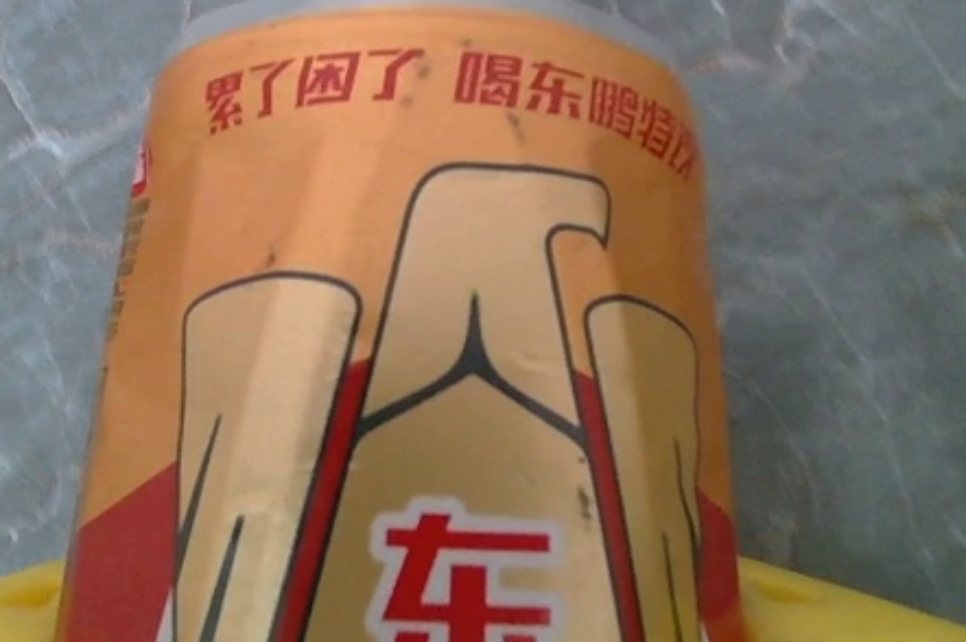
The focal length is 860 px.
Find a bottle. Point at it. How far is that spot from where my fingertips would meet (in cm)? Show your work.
Where the fingertips would meet: at (405, 593), depth ~ 9.3 cm
Bottle: at (405, 536), depth ~ 5.8 cm
Ahead = object depth - fingertip depth = 5.8 - 9.3 = -3.5 cm
Right of the fingertips ~ 0.0 cm
Down from the fingertips ~ -1.7 cm
Straight-line distance = sqrt(ahead**2 + right**2 + down**2) = sqrt((-3.5)**2 + 0.0**2 + (-1.7)**2) = 3.9 cm
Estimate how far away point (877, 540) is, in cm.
9.9
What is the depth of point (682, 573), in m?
0.06
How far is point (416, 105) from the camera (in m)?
0.07
